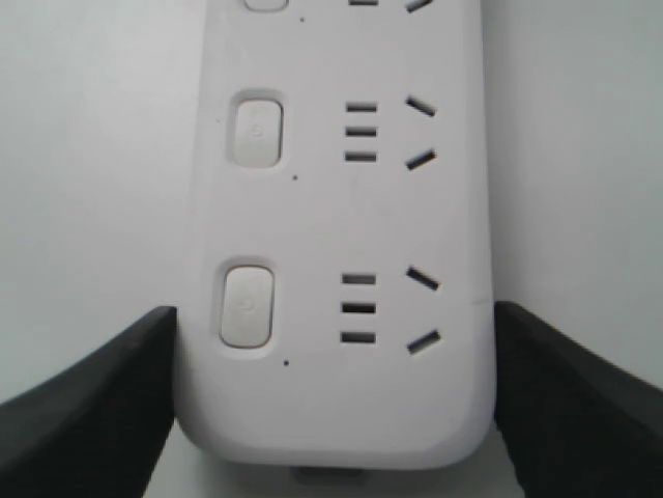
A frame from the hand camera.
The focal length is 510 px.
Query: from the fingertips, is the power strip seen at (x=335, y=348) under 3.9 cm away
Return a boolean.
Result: true
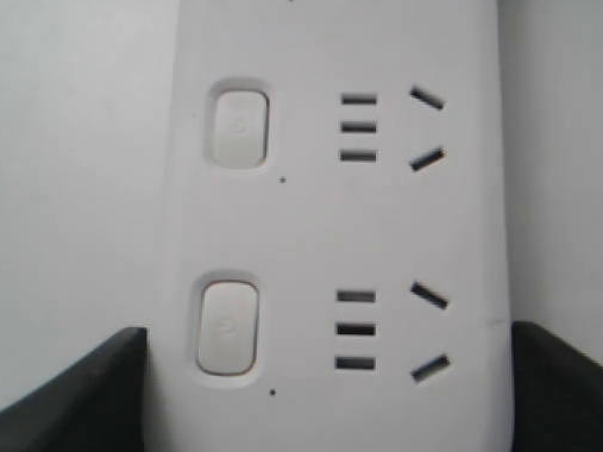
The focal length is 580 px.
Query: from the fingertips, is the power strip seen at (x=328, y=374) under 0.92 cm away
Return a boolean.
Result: false
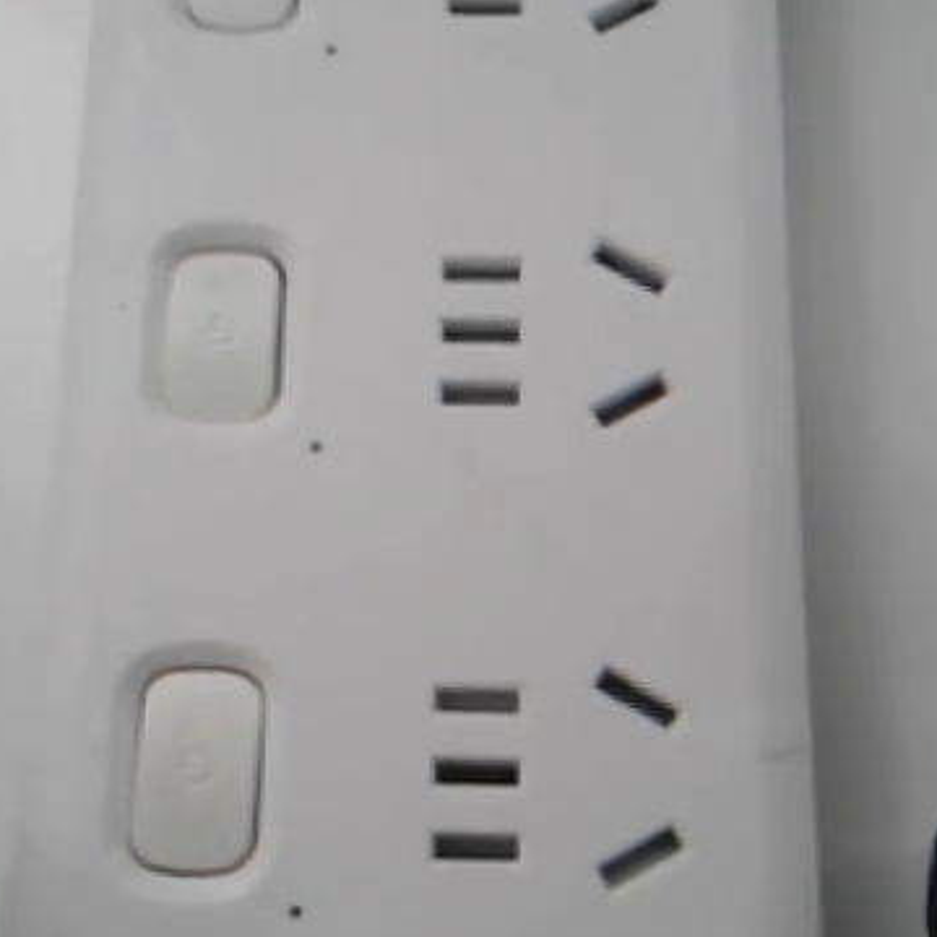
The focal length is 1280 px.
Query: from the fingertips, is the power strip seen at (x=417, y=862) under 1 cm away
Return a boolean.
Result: false
